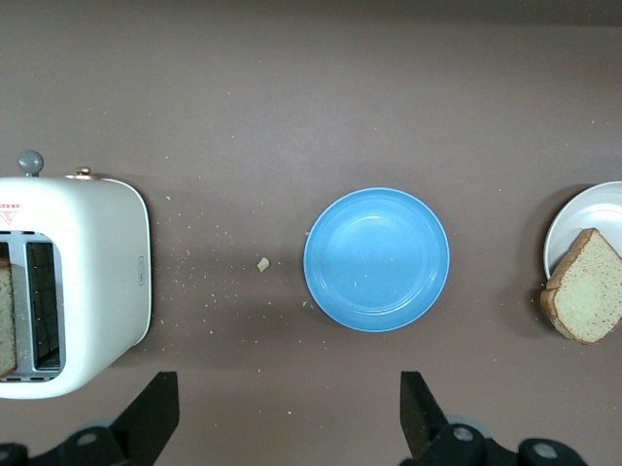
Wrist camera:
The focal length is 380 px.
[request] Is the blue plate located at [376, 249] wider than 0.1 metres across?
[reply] Yes
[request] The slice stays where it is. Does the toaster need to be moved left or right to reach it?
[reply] right
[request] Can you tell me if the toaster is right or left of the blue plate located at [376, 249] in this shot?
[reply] left
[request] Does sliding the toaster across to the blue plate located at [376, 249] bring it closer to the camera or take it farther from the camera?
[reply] farther
